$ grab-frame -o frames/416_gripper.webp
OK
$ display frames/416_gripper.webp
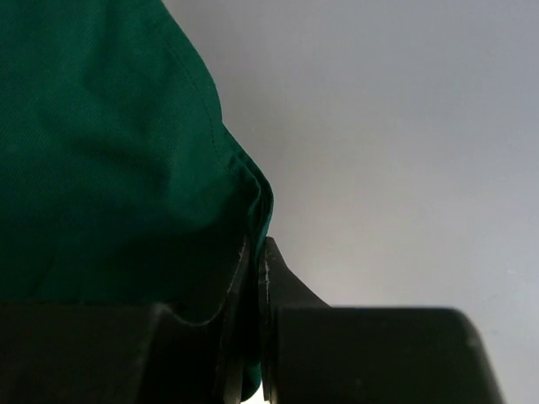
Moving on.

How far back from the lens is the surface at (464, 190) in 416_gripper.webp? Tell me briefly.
159 mm.
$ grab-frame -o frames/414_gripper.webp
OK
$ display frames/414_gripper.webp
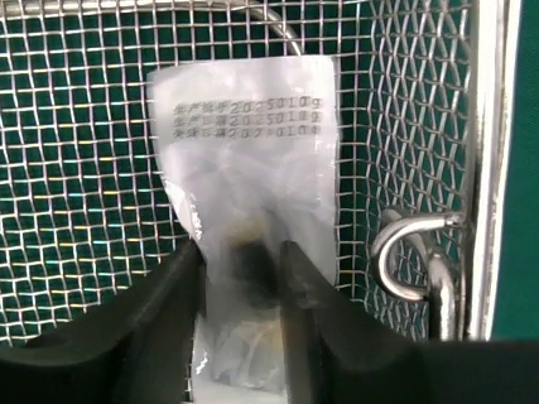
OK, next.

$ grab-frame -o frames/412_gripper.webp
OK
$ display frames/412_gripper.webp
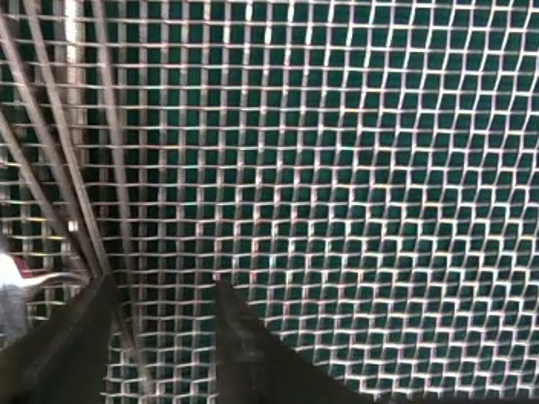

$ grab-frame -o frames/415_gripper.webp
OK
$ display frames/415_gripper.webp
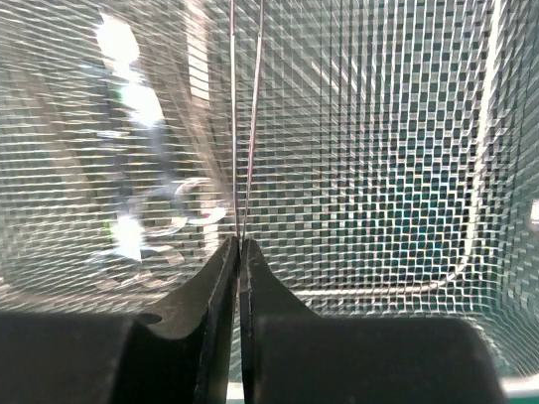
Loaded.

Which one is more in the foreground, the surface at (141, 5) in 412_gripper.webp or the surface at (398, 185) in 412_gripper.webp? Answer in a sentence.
The surface at (141, 5) in 412_gripper.webp is closer to the camera.
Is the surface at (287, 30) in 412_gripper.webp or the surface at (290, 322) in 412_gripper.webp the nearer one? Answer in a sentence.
The nearer one is the surface at (287, 30) in 412_gripper.webp.
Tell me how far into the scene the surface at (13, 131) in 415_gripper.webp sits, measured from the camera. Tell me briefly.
226 mm.
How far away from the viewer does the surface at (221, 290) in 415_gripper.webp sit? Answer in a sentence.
The surface at (221, 290) in 415_gripper.webp sits about 92 mm away.
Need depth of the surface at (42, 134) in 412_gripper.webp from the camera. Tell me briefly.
Roughly 142 mm from the viewpoint.
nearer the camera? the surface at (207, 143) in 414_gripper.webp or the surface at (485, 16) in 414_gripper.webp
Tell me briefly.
Should be the surface at (485, 16) in 414_gripper.webp.
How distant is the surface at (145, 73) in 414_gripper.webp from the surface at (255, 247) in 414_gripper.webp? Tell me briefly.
Straight line: 58 mm.
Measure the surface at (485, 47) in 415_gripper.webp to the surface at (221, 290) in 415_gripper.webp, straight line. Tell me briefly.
Somewhere around 210 mm.
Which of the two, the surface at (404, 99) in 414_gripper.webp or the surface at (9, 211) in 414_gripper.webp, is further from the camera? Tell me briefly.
the surface at (9, 211) in 414_gripper.webp
